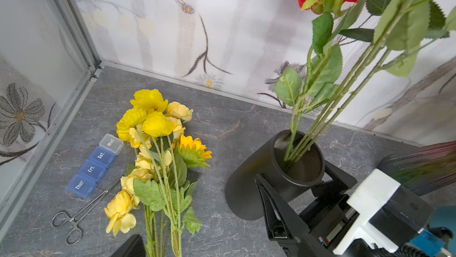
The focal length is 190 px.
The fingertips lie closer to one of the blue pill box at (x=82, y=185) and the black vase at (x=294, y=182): the black vase.
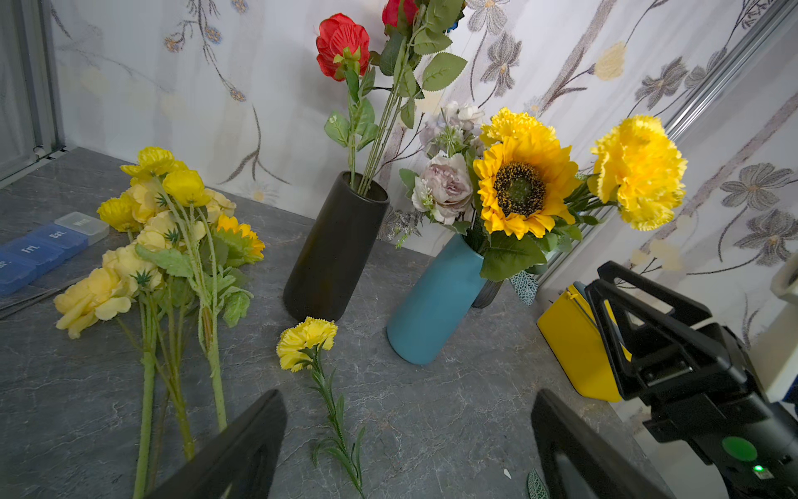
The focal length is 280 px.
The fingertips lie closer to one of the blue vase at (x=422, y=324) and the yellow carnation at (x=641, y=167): the yellow carnation.
